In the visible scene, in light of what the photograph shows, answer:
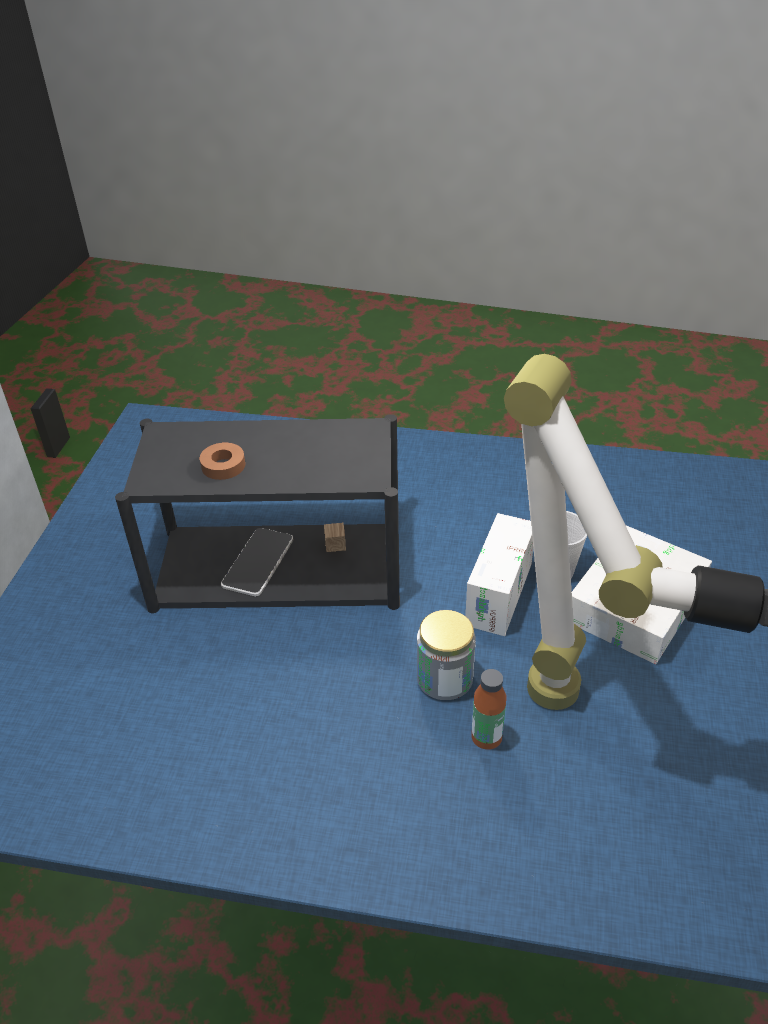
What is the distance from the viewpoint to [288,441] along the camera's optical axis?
146.8 cm

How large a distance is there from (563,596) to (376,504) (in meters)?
0.559

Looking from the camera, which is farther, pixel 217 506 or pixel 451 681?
pixel 217 506

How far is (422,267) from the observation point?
154.53 inches

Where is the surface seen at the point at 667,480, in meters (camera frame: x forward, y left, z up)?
(1.759, -0.540, 0.060)

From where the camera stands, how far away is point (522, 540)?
1.501 meters

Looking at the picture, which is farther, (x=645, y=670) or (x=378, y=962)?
(x=378, y=962)

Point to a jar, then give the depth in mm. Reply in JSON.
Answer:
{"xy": [445, 655], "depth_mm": 1320}

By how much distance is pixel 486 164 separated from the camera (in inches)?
140.15

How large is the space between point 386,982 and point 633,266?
2.797m

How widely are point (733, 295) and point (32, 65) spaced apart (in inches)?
116.96

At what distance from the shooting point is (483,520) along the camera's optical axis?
5.537 ft

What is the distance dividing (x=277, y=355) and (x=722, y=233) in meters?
1.768

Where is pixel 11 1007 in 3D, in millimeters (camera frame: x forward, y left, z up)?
(1889, 762, -1014)

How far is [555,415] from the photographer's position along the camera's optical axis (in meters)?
1.057

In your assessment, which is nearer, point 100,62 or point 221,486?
point 221,486

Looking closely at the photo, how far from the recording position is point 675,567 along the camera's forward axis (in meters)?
1.499

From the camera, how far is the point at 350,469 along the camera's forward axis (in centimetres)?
141.2
